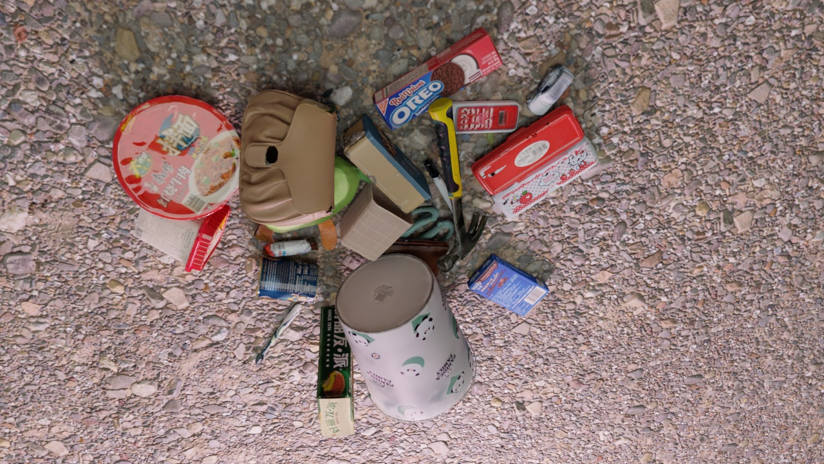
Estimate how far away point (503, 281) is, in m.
1.21
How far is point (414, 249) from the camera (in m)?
1.12
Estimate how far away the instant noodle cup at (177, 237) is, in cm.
100.0
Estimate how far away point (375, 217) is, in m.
1.01
